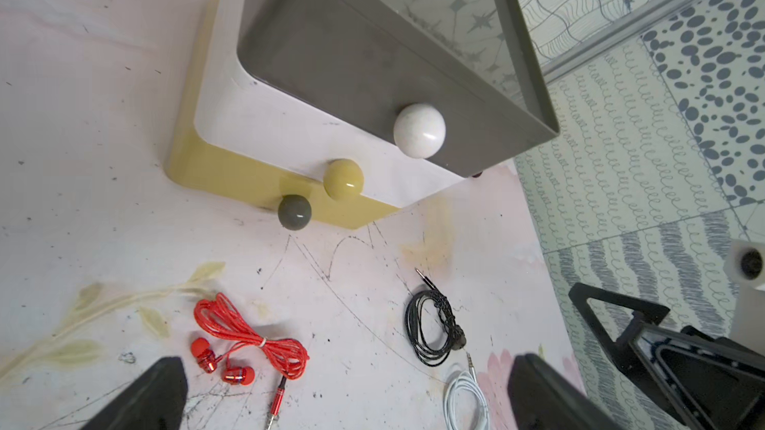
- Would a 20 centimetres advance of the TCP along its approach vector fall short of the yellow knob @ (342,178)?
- No.
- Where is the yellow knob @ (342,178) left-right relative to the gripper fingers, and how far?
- Left: 0.4 centimetres.
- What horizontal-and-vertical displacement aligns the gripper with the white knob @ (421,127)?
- Right: 4.0 centimetres and up: 2.7 centimetres.
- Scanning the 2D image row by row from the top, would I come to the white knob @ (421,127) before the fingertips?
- Yes.
